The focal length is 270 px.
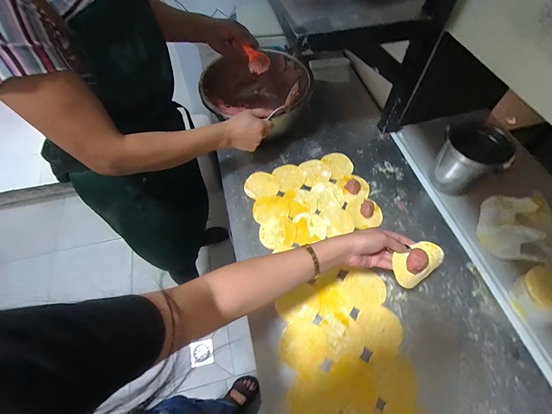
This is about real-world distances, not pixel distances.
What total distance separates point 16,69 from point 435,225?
0.85 meters

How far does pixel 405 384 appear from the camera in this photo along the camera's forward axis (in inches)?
18.34

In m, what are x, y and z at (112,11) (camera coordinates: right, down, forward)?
(-0.272, -0.324, 0.456)

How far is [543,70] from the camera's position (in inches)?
16.48

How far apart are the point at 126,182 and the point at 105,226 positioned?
1.08m

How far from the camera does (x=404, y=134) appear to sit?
77.8 centimetres

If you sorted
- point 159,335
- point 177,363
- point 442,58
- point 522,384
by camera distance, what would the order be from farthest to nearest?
1. point 177,363
2. point 442,58
3. point 522,384
4. point 159,335

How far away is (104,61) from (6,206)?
1776 mm

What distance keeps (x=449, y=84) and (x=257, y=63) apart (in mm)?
497

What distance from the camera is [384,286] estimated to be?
55.3 cm

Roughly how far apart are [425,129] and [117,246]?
160.4cm

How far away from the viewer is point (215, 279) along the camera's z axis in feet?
1.18

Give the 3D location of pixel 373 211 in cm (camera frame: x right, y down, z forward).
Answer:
(22.6, 1.2, 63.7)

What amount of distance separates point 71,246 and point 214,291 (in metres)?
1.63

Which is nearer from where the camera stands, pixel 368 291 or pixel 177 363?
pixel 368 291

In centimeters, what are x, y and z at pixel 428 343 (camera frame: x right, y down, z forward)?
(27.7, 24.8, 49.8)

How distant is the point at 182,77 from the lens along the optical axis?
43.78 inches

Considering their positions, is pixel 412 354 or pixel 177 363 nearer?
pixel 412 354

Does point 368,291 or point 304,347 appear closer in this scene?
point 304,347

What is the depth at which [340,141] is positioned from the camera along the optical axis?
29.68 inches

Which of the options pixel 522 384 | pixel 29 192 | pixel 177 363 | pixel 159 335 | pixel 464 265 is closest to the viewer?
pixel 159 335

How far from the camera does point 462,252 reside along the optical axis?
0.59 metres

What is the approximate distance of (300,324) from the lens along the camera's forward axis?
1.698 feet
